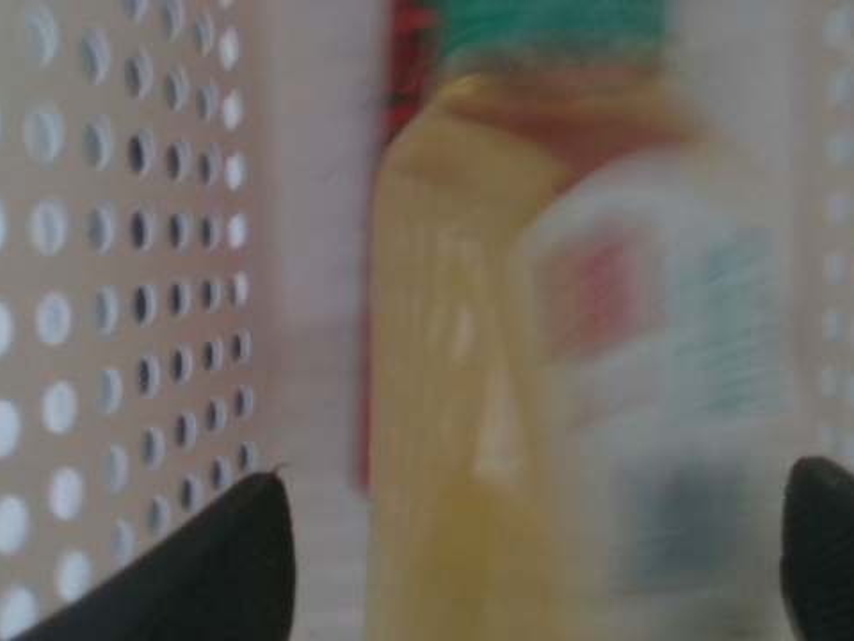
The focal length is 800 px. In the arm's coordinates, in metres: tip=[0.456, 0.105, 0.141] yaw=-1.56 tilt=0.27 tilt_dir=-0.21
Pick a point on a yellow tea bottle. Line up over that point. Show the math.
Yellow tea bottle: at (527, 339)
Spot straight below the gripper: (525, 487)
Error right in the image ≈ 0.001 m
Error up in the image ≈ 0.025 m
Image right, in the arm's axes = (cos(yaw), sin(yaw)) = (cos(-1.56), sin(-1.56)) = (0.011, -1.000)
Image up, in the arm's axes = (-sin(yaw), cos(yaw)) = (1.000, 0.011)
Move = error right × image right + error up × image up = 0.001 × (0.011, -1.000) + 0.025 × (1.000, 0.011) = (0.025, -0.001) m
Goal = tip + move = (0.456, 0.105) + (0.025, -0.001) = (0.481, 0.104) m
Length of the move = √(0.025² + (-0.001)²) = 0.025 m
Already lined up (within 0.02 m)? 0.025 ≥ 0.02, so no
